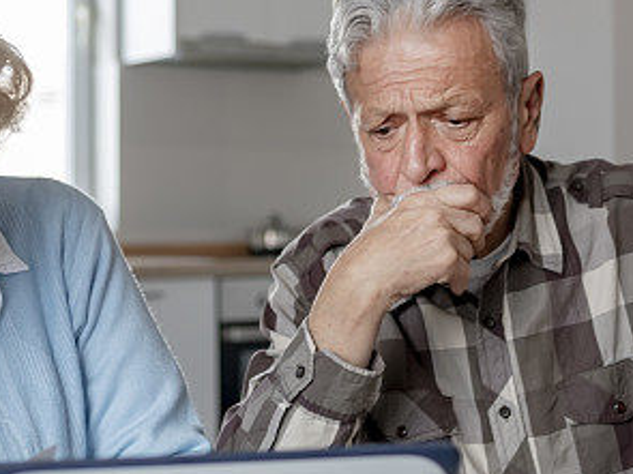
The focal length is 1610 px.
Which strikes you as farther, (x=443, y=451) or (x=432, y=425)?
(x=432, y=425)

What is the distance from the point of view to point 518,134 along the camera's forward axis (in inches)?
63.8

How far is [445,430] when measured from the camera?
5.21 feet

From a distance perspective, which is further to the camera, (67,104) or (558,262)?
(67,104)

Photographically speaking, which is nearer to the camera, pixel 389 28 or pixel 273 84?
pixel 389 28

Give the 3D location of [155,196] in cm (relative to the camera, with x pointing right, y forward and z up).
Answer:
(-51, 523, 13)

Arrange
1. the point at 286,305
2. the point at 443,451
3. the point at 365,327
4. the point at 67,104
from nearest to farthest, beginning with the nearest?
the point at 443,451, the point at 365,327, the point at 286,305, the point at 67,104

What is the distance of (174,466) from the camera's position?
0.88m

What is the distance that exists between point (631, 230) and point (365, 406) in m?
0.39

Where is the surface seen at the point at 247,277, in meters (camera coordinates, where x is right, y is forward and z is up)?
(-0.20, 4.68, -0.12)

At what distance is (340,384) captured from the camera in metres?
1.41

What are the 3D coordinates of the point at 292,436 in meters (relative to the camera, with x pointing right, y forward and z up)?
(-0.02, 1.43, -0.18)

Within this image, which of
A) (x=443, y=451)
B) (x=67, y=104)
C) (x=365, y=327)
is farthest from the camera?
(x=67, y=104)

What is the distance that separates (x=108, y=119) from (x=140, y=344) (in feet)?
12.2

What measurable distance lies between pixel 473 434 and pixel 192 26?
11.6 ft

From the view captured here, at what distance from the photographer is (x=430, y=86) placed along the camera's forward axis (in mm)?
1549

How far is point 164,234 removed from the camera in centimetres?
521

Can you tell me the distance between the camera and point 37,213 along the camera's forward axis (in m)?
1.57

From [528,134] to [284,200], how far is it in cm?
381

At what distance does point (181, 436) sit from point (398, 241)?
0.29 m

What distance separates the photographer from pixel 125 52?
5.18 metres

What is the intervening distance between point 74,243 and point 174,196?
3715mm

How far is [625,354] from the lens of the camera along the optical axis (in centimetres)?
161
